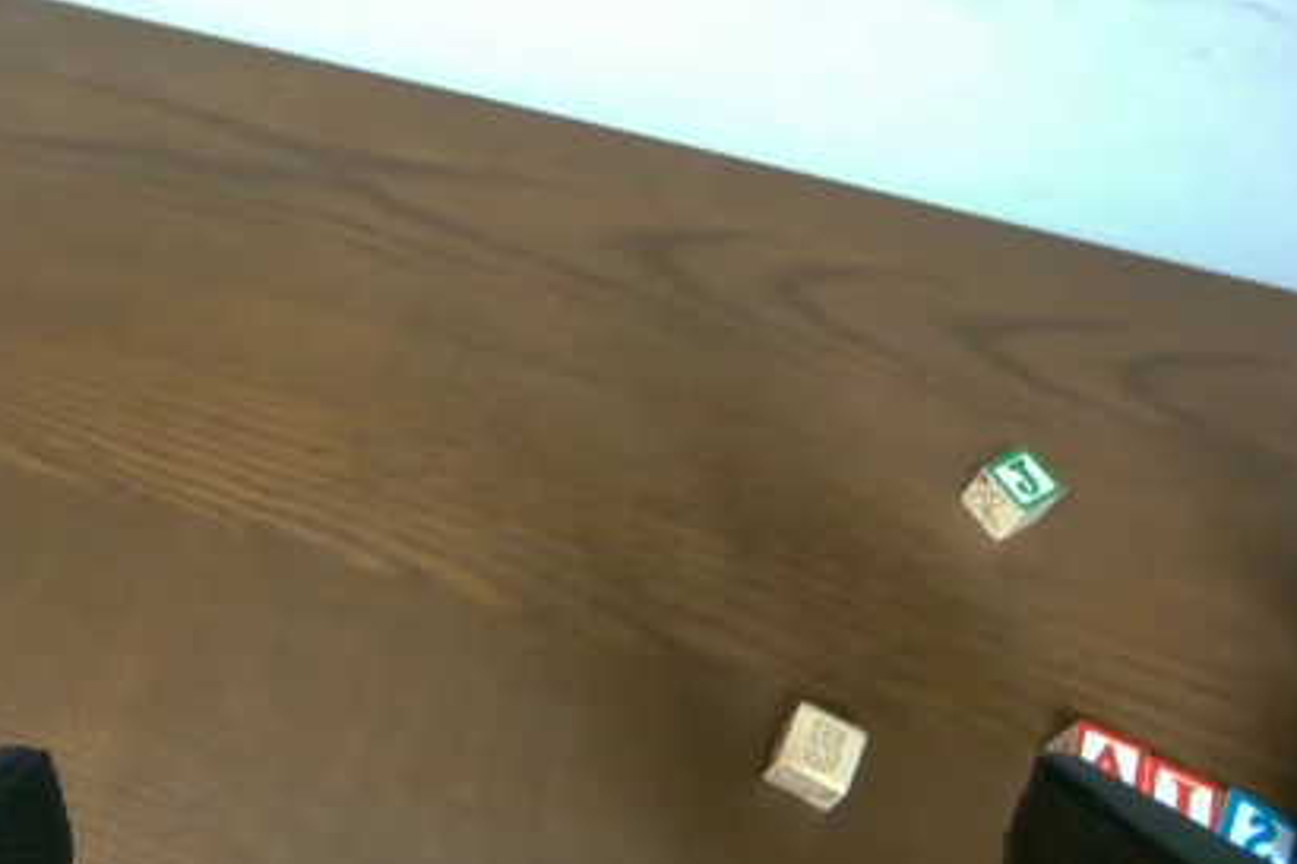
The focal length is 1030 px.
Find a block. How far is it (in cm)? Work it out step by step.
Pixel: (820, 742)
Edges: (798, 794), (834, 717)
Apparent size = sqrt((834 - 798)**2 + (794 - 717)**2) = 85 px
Actual size ~ 3.6 cm
Depth = focal length * actual size / apparent size = 1030 * 3.6 / 85 = 43.6 cm
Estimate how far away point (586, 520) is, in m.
0.52
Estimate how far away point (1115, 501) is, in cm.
53.7
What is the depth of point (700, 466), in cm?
53.6
